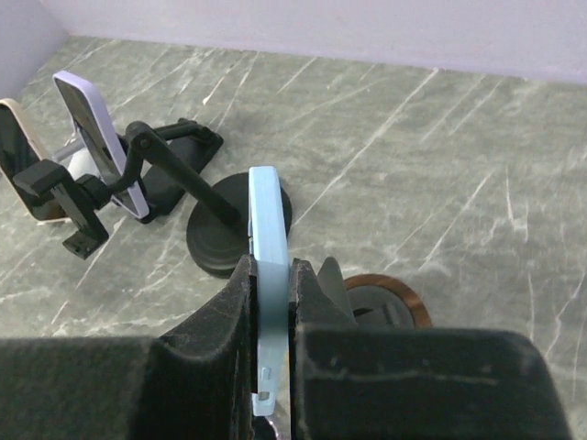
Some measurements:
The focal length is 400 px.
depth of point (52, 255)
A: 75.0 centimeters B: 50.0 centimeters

B

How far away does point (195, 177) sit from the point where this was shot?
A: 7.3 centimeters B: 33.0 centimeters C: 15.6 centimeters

B

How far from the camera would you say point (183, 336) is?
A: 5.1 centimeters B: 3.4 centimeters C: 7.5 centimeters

C

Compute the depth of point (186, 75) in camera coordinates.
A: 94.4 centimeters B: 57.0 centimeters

B

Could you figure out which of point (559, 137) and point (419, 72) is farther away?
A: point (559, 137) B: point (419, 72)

B

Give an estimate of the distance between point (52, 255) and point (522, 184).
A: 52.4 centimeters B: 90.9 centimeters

A

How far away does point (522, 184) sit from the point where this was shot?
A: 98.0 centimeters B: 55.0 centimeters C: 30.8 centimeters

C

